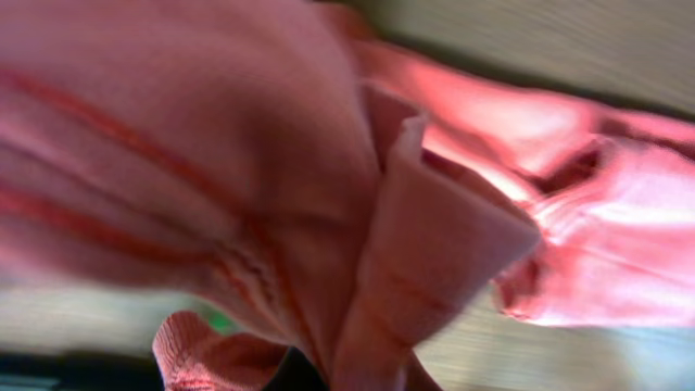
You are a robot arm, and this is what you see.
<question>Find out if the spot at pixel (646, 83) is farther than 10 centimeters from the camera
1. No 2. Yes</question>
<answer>2.</answer>
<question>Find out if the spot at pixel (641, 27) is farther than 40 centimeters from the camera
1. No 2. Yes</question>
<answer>1.</answer>
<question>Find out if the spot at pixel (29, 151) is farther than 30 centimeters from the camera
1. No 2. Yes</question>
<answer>1.</answer>
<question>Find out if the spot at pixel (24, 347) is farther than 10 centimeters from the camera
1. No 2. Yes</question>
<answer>2.</answer>
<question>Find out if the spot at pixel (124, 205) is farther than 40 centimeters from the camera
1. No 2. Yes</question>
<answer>1.</answer>
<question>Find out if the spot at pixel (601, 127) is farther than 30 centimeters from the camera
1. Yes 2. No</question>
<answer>2.</answer>
